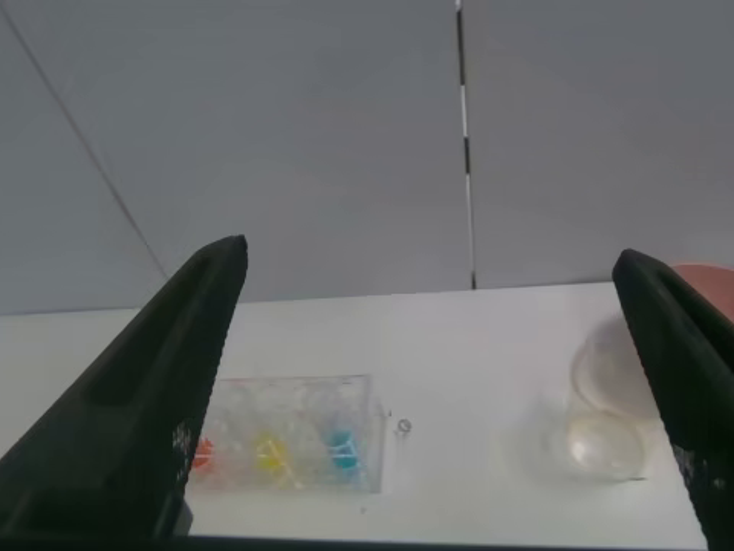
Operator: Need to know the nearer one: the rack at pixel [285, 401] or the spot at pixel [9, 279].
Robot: the rack at pixel [285, 401]
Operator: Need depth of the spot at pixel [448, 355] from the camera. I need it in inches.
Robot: 22.0in
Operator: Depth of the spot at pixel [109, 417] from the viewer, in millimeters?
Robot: 74mm
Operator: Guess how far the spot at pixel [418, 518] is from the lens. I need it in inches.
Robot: 17.2in
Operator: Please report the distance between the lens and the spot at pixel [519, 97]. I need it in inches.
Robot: 17.6in
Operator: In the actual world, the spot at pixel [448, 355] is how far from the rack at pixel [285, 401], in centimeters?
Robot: 19.1cm
